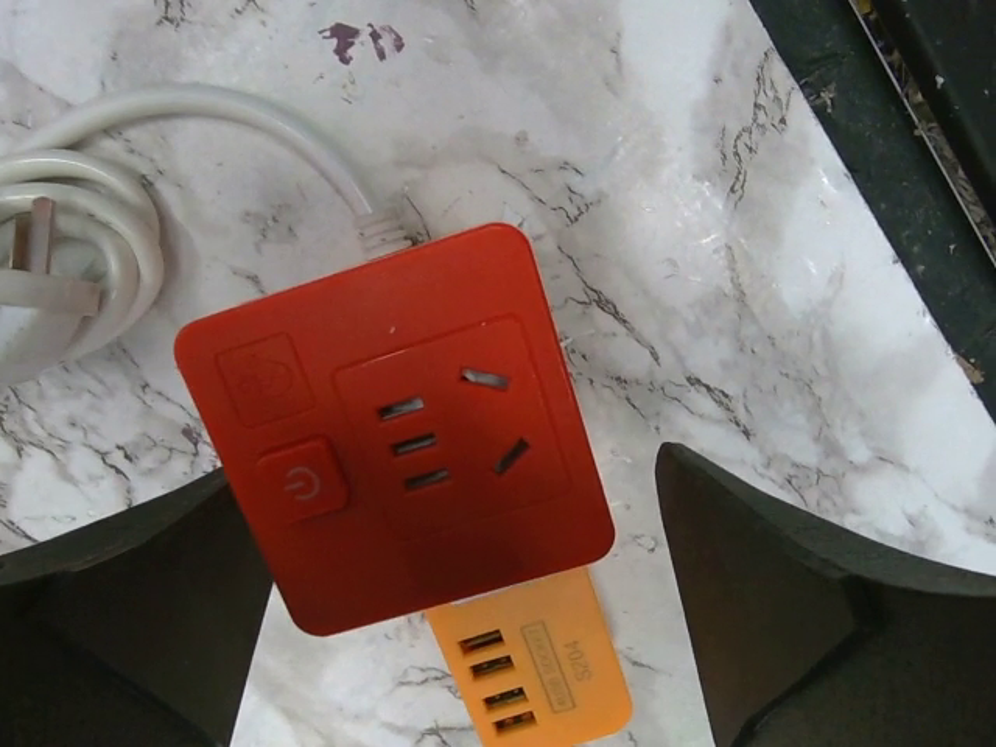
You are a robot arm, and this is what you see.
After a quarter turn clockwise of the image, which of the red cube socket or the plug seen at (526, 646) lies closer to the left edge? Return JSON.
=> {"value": "the plug"}
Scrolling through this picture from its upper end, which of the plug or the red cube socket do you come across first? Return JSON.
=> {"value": "the red cube socket"}
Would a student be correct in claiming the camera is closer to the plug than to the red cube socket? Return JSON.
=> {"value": "no"}
